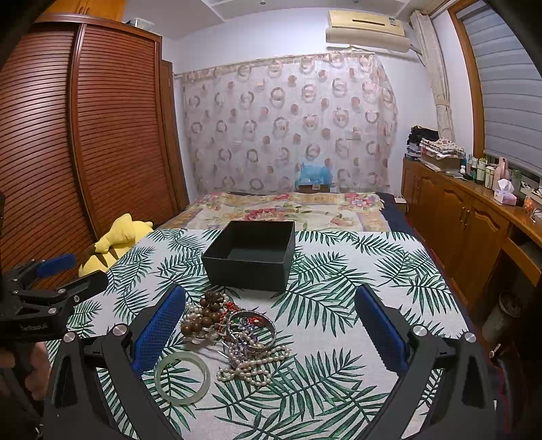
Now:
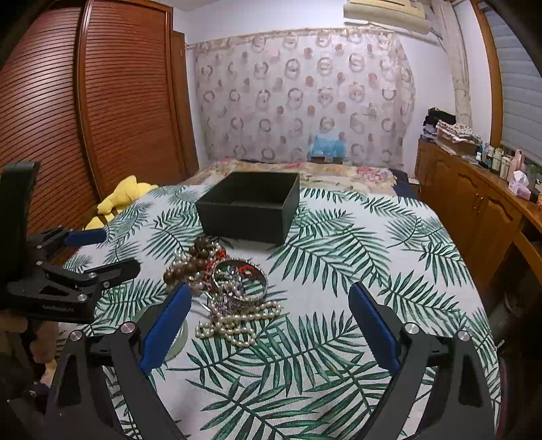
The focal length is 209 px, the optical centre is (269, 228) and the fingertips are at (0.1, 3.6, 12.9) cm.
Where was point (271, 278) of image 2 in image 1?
[277, 324]
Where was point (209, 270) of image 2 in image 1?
[222, 322]
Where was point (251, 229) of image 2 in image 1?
[255, 280]
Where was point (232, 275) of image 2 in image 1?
[245, 326]
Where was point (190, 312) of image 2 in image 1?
[209, 358]
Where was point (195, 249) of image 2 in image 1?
[206, 302]
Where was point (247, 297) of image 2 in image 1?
[259, 344]
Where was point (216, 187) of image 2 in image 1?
[218, 238]
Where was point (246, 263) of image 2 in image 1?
[255, 314]
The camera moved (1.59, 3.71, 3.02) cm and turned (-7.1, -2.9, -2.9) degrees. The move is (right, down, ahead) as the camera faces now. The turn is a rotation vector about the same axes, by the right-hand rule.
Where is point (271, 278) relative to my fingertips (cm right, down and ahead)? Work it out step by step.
Match in image 1: (277, 324)
Lens distortion: too large to triangulate
Depth by eye ~ 23.4 cm
Right of the camera ~ 0.1 cm
Down from the camera ~ 5.7 cm
From the fingertips = (right, down, depth) - fingertips = (0.1, 5.7, 23.4) - (0.1, 3.6, 12.9) = (0.0, 2.1, 10.5) cm
Between the fingers? no
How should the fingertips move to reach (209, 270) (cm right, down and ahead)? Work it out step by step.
Match in image 1: (222, 322)
Lens distortion: too large to triangulate
Depth by eye ~ 22.9 cm
Right of the camera ~ -6.9 cm
Down from the camera ~ 4.8 cm
From the fingertips = (right, down, depth) - fingertips = (-6.9, 4.8, 22.9) - (0.1, 3.6, 12.9) = (-7.0, 1.2, 10.0) cm
Between the fingers? no
